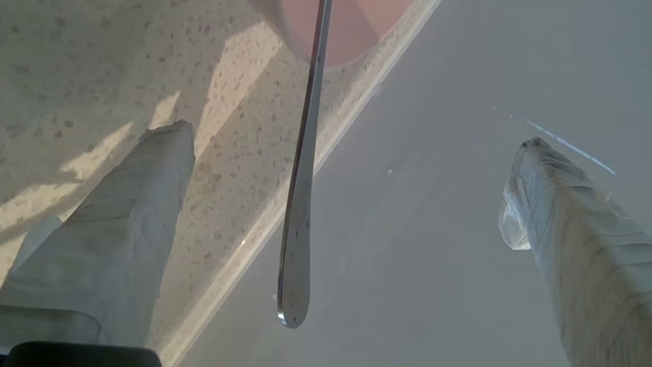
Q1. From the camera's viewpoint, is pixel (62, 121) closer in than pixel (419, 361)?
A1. Yes.

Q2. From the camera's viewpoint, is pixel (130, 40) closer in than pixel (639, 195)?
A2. Yes.

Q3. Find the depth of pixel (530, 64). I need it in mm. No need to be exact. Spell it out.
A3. Two hundred seven millimetres.

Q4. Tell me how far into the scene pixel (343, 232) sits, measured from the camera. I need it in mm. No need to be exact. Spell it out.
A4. Two hundred ten millimetres.

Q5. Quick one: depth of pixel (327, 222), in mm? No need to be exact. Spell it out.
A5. Two hundred twelve millimetres.

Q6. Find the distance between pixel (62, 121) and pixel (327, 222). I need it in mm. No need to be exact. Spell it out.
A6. One hundred twenty-one millimetres.

